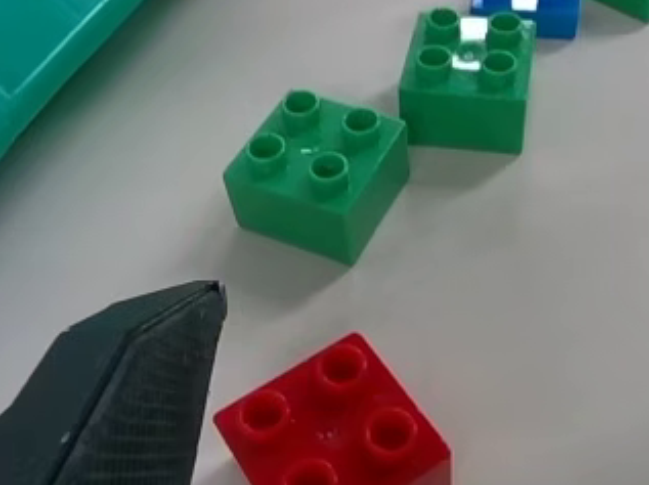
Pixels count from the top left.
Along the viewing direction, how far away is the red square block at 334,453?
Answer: 0.144 meters
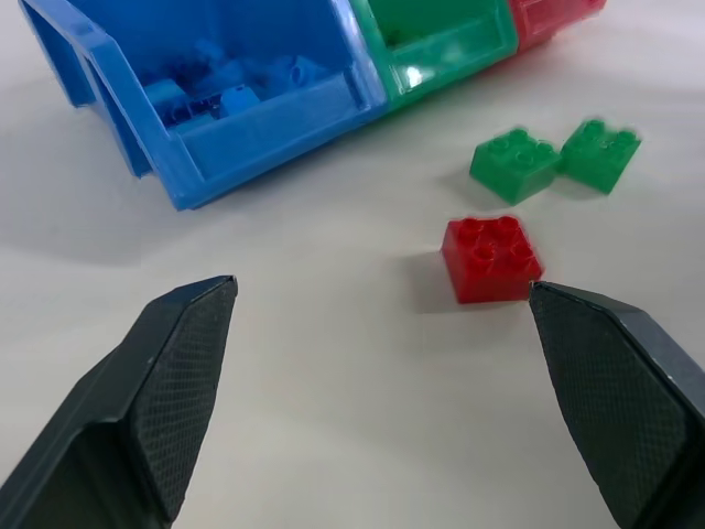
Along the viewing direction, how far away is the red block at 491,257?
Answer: 0.175 meters
